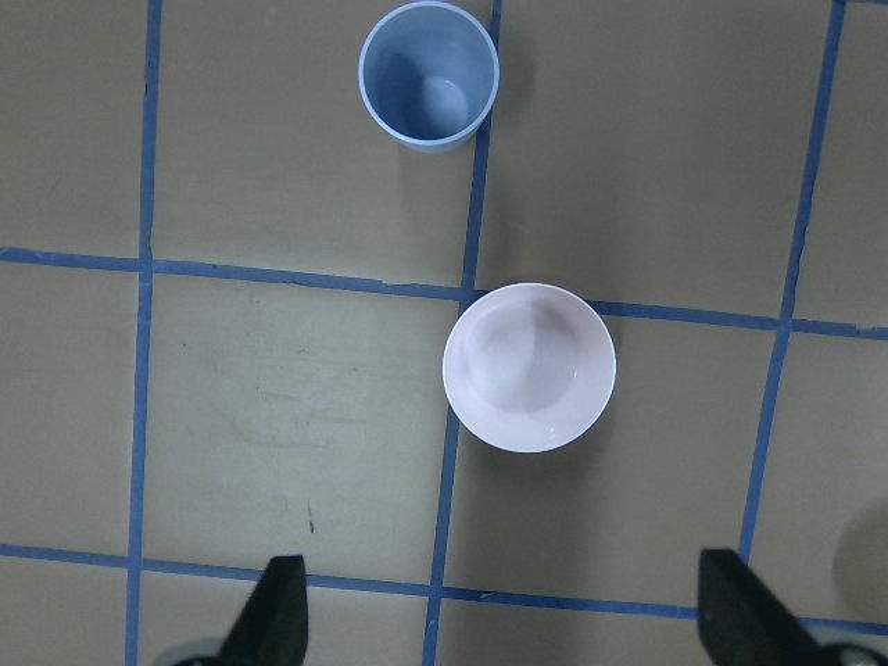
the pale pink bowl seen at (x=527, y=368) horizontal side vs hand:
right
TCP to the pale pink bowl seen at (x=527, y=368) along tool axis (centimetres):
32.9
